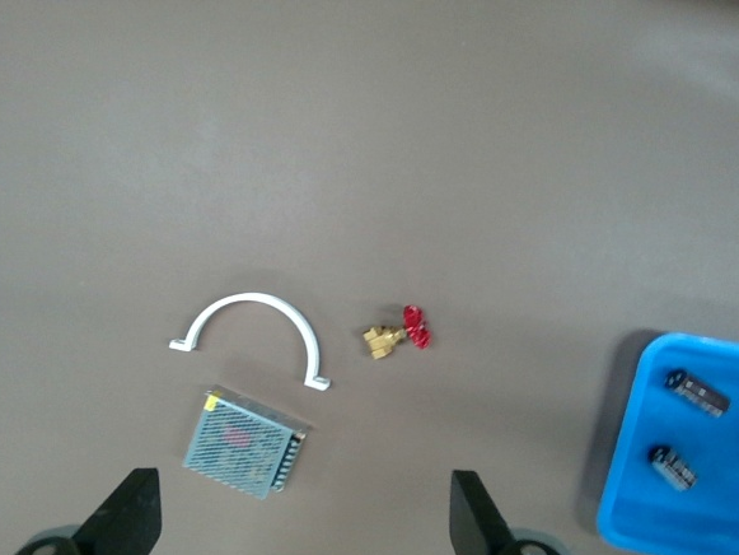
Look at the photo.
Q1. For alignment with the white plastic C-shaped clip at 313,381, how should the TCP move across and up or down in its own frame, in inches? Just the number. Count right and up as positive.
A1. (-0.7, -2.3)

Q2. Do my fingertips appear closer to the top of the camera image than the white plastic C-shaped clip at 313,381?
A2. no

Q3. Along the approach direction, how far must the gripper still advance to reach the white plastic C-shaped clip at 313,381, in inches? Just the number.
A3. 16.7

